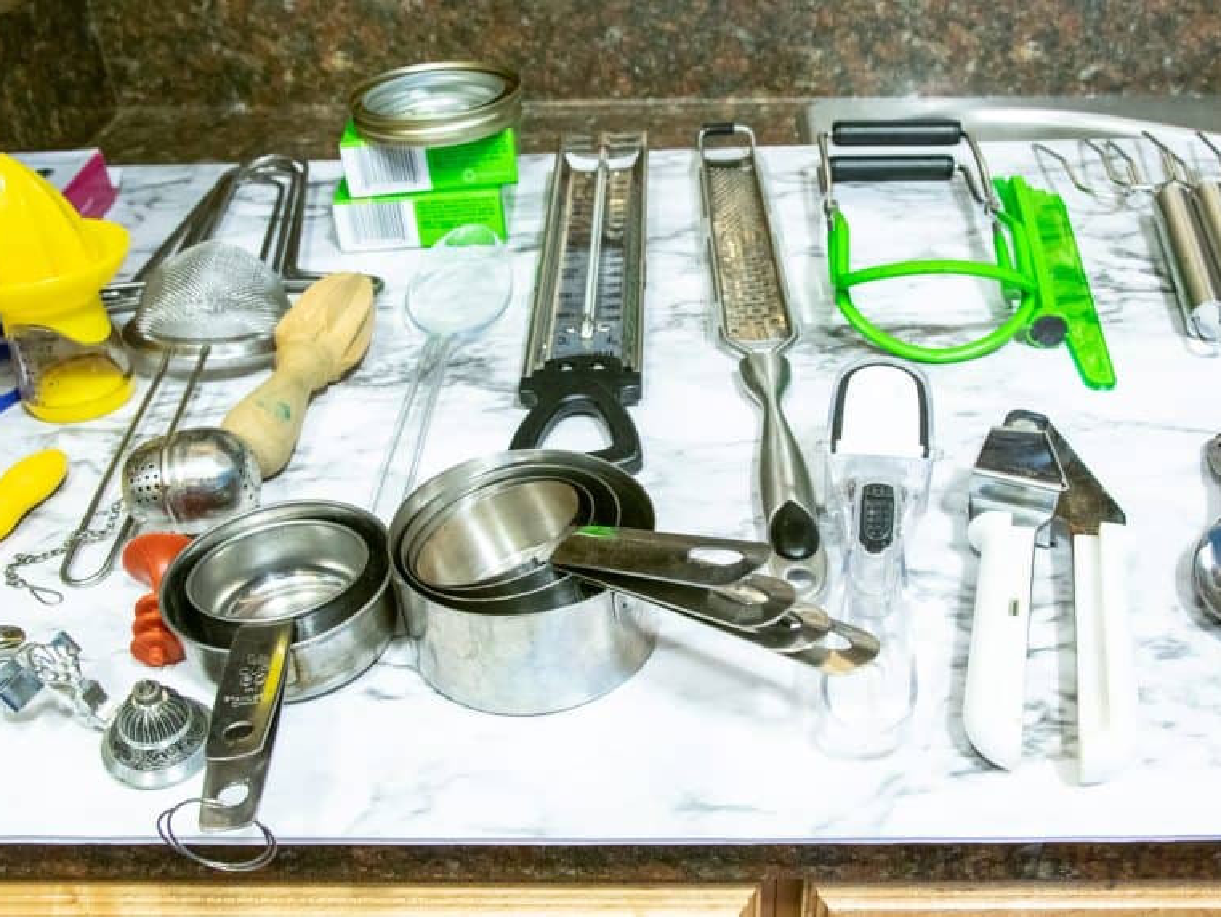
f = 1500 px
1. open gripper how much for the metal garlic press at 1000,614? Round it.
approximately 6 centimeters
2. How broad is the mesh strainer at 194,334? Round it.
approximately 6 centimeters
3. Which lies at a shorter distance from the camera: the metal garlic press at 1000,614 or the microplane grater at 760,342?
the metal garlic press
4. Distance from the mesh strainer at 194,334 to the metal garlic press at 1000,614? Round it.
approximately 42 centimeters
5. the microplane grater at 760,342 how wide
Round it.
approximately 3 centimeters
6. Tell me the distance from the viewpoint to the mesh strainer at 194,334. Round it.
approximately 75 centimeters
